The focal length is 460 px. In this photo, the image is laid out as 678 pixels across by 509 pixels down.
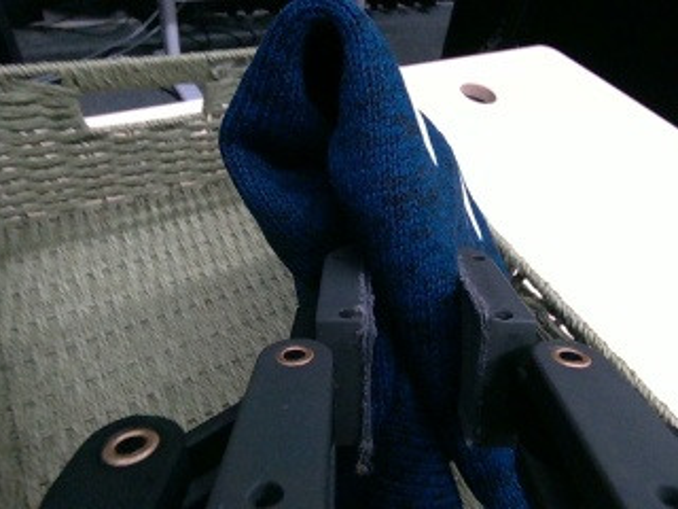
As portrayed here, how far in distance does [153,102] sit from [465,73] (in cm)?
128.3

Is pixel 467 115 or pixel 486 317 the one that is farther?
pixel 467 115

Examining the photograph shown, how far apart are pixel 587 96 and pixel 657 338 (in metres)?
0.41

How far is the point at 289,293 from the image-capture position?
13.37 inches

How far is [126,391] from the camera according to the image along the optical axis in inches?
10.94

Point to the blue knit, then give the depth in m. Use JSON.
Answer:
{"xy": [382, 200], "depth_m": 0.089}

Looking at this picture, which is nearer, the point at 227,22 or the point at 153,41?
the point at 153,41

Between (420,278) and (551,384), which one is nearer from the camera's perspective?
(551,384)

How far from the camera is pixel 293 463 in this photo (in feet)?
0.17

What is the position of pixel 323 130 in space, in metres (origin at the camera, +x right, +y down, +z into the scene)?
(-0.004, -0.029, 0.107)

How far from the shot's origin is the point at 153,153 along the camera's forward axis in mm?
357

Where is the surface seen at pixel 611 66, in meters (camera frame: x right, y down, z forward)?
(0.752, -0.518, 1.221)

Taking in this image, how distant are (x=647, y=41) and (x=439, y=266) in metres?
1.38

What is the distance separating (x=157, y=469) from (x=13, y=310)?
309mm

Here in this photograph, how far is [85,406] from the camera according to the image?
269mm

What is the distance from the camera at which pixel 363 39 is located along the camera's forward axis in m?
0.09

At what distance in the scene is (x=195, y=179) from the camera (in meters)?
0.39

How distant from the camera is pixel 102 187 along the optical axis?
14.09 inches
